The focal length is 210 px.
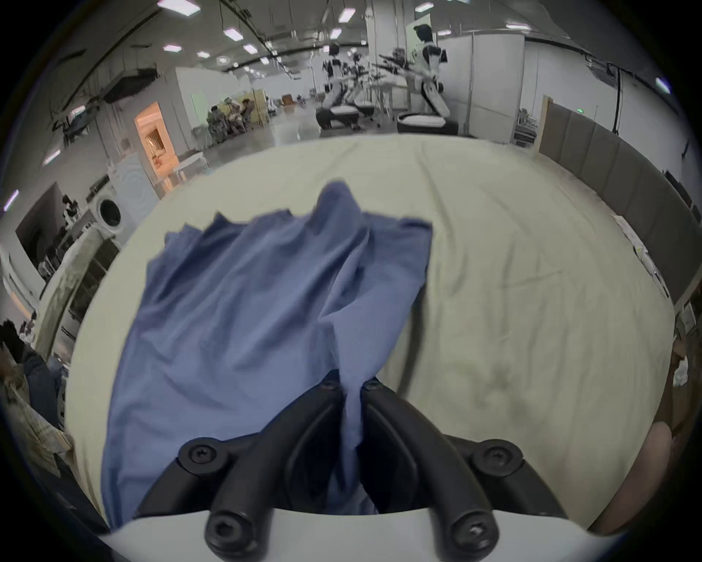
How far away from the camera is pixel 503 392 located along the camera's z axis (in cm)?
13.0

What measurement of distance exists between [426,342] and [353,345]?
82 millimetres

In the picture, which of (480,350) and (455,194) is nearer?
(480,350)

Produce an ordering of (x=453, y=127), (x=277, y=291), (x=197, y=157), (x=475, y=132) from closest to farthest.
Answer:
1. (x=277, y=291)
2. (x=197, y=157)
3. (x=453, y=127)
4. (x=475, y=132)

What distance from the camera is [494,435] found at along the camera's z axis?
10.8 centimetres

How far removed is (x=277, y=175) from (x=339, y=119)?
3.371m

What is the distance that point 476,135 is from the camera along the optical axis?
2256 mm

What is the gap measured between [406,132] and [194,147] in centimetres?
643.7

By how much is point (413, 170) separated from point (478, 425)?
471 millimetres

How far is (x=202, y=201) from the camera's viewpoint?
0.410 m

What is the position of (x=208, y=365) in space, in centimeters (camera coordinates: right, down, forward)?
(-12.0, 7.0, 13.9)

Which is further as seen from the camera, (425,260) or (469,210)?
(469,210)

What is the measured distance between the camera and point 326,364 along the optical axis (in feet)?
0.450

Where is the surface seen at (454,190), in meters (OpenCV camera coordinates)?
(0.202, -0.179, 0.350)

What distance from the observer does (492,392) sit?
132 mm

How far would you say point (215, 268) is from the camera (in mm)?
207

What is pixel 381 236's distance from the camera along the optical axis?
8.54 inches

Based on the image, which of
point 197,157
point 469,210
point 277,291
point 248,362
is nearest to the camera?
point 248,362

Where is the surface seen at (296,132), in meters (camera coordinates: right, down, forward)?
(-1.044, -2.872, 3.224)

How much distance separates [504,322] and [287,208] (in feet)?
1.144

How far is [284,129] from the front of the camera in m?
3.652

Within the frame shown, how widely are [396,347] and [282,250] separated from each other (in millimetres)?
147

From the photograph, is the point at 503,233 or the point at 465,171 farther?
the point at 465,171
